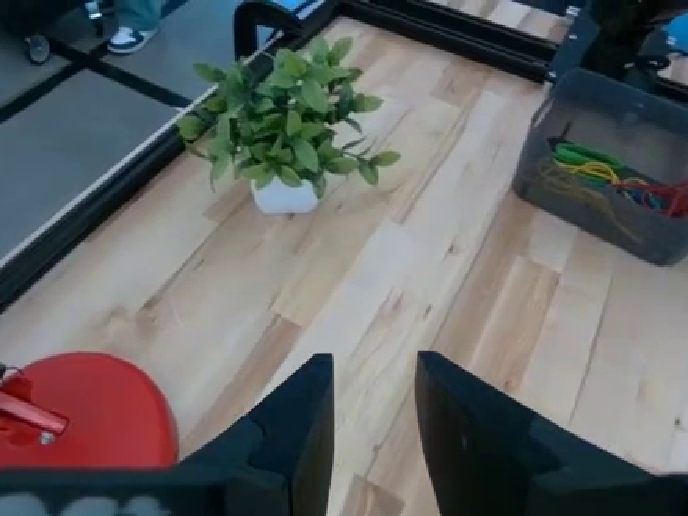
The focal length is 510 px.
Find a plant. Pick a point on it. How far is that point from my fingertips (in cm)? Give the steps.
Where the fingertips would meet: at (380, 376), depth ≈ 11.0 cm
Plant: at (270, 116), depth ≈ 38.6 cm
Forward = object depth - fingertip depth = 38.6 - 11.0 = 27.6 cm
Right of the fingertips ≈ -5.8 cm
Down from the fingertips ≈ -14.9 cm
Distance = sqrt(forward^2 + right^2 + down^2) = sqrt(27.6^2 + (-5.8)^2 + (-14.9)^2) = 31.9 cm
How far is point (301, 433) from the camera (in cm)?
6.9
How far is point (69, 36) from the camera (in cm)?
214.9
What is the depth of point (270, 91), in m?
0.409
